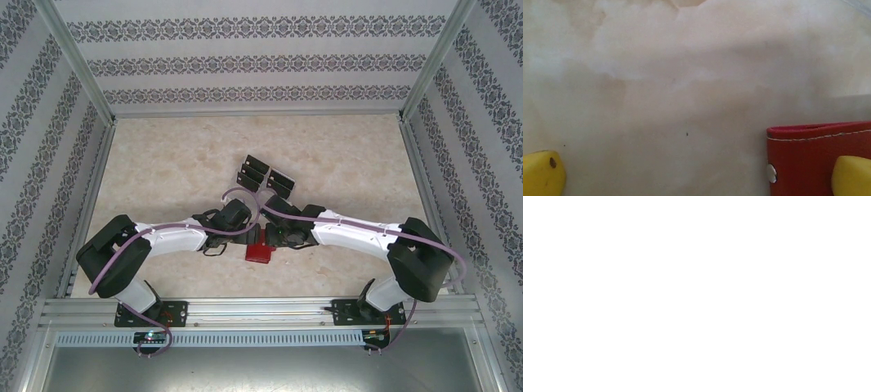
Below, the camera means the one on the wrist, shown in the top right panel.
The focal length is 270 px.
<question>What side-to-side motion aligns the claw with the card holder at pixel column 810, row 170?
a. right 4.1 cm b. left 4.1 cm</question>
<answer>a</answer>
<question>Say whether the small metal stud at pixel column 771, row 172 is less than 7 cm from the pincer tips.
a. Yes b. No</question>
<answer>a</answer>
